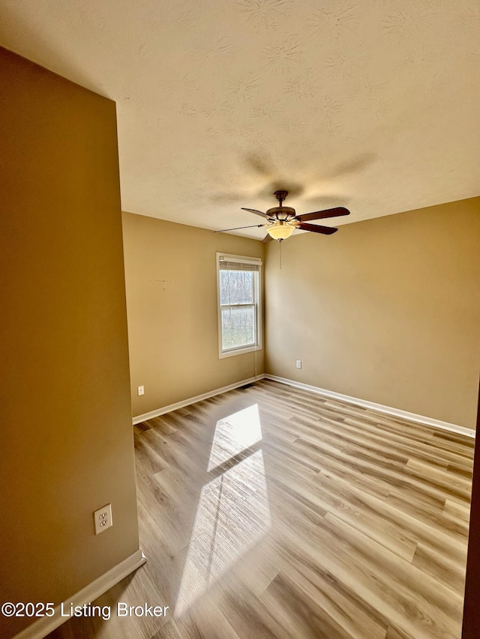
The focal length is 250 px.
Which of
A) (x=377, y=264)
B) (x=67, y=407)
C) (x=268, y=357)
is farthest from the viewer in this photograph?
(x=268, y=357)

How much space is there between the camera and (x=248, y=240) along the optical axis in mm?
4211

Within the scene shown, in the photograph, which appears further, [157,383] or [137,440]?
[157,383]

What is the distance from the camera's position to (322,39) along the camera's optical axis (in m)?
0.98

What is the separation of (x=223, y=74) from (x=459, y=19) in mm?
895

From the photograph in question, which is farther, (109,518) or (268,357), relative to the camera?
(268,357)

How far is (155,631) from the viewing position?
1114mm

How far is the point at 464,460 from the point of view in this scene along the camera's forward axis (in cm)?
228

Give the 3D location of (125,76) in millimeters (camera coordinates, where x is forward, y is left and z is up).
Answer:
(1137, 518, 1102)

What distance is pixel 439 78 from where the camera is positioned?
44.9 inches

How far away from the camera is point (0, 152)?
3.18 ft

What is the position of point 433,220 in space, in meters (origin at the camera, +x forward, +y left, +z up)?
(2.75, -2.12, 1.09)

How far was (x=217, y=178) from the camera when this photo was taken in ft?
6.89

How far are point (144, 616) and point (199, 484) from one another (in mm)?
850

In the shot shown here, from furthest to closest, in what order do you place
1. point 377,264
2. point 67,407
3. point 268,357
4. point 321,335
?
1. point 268,357
2. point 321,335
3. point 377,264
4. point 67,407

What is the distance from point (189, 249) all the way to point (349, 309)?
2348 mm

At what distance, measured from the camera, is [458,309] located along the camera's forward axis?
105 inches

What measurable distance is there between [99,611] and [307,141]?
2786 mm

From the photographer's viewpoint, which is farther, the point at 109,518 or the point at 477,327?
the point at 477,327

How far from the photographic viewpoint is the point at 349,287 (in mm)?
3436

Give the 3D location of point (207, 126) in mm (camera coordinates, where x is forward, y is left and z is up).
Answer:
(1464, 190, 1125)

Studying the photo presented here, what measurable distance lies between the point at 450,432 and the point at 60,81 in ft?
13.7

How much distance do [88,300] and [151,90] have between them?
106 cm
